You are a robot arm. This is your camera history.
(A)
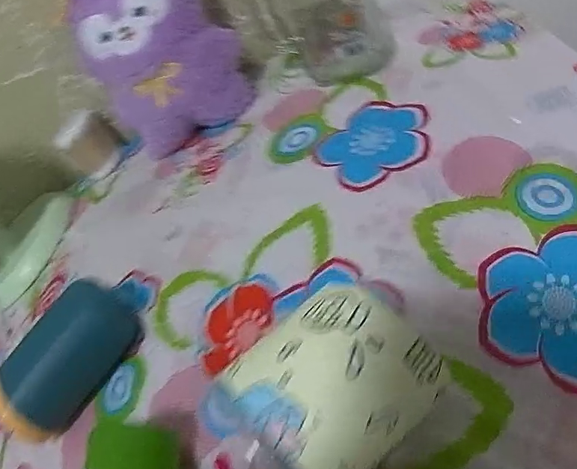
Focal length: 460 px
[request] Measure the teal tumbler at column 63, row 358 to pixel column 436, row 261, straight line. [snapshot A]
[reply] 0.228 meters
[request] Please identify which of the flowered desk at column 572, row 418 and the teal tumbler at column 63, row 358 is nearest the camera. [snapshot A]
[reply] The flowered desk
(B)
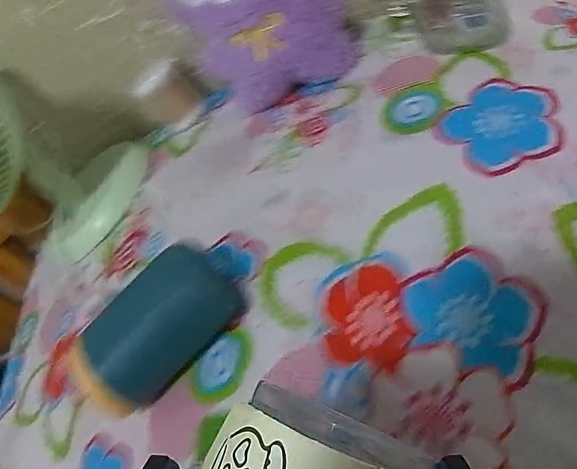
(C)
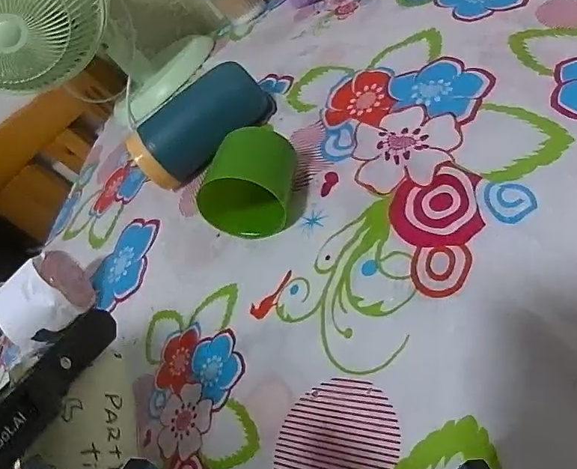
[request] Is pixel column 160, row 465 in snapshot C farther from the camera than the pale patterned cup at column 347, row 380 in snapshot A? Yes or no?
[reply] Yes
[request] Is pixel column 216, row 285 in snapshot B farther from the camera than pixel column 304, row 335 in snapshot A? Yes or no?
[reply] Yes
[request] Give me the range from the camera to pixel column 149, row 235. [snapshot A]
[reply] 0.371 meters
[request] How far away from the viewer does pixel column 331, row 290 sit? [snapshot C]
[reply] 0.222 meters
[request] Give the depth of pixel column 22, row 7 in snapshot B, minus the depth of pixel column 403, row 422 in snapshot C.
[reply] 0.251 meters
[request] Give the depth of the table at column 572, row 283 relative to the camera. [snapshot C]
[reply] 0.156 meters
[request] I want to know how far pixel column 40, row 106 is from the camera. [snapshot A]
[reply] 0.492 meters
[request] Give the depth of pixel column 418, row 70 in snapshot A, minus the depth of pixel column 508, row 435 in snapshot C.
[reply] 0.209 meters
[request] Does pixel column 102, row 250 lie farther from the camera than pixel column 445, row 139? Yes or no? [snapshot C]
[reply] Yes
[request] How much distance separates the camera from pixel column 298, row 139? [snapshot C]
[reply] 0.317 meters
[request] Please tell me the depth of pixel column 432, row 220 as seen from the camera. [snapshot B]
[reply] 0.250 meters
